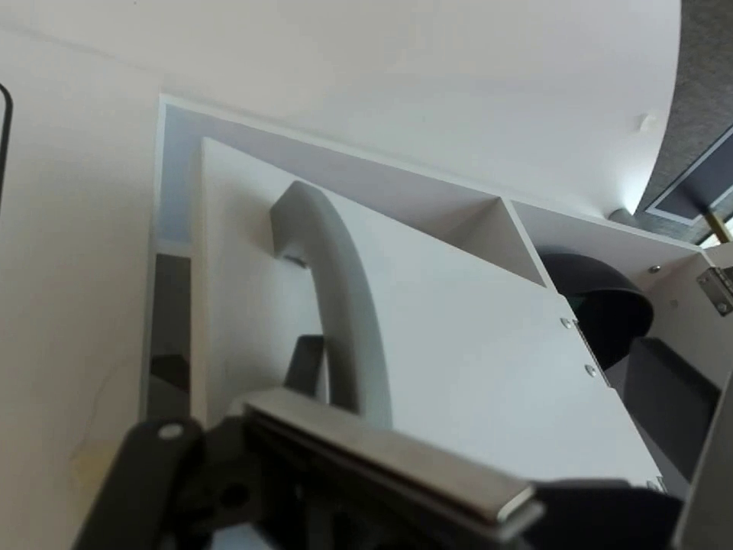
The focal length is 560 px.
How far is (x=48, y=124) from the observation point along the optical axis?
9.75 inches

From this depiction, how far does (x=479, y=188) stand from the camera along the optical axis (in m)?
0.404

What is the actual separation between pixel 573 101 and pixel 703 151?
1.382m

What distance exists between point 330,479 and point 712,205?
2021 millimetres

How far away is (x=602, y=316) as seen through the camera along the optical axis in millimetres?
486

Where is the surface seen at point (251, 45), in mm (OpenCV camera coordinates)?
(-74, -148, 362)

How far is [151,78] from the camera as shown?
306 millimetres

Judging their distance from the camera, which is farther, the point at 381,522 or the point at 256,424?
the point at 256,424

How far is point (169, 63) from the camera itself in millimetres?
361

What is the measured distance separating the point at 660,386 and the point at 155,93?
27.5 cm

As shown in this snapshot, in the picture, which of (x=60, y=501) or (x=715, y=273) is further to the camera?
(x=715, y=273)

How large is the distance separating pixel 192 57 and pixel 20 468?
0.281m

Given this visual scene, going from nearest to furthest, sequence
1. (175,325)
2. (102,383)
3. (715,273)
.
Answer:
(102,383) → (175,325) → (715,273)

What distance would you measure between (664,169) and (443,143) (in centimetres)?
140.4

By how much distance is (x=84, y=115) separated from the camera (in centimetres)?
26.2

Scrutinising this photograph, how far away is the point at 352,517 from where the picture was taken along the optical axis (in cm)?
8.5

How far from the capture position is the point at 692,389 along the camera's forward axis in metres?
0.127

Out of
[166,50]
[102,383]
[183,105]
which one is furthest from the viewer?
[166,50]

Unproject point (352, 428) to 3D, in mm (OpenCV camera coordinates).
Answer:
(-2, 27, 99)

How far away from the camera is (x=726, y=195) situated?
174.2cm

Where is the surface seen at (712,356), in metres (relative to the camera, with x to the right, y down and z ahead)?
(0.309, 0.073, 0.496)

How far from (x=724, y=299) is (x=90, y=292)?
1.676 ft

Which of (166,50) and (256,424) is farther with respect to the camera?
(166,50)
